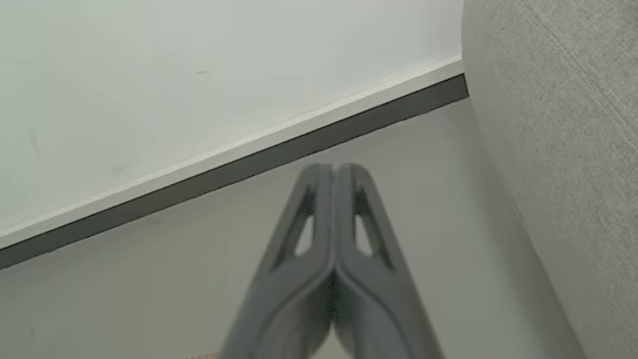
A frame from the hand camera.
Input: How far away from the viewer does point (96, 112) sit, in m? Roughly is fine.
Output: 0.82
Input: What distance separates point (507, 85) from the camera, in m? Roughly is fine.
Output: 0.37
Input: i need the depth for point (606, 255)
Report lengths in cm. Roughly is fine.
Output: 27
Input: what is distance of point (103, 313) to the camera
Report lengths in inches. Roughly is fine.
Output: 32
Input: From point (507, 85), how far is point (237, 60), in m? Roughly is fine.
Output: 0.48
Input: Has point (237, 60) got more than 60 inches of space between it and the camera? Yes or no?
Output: no
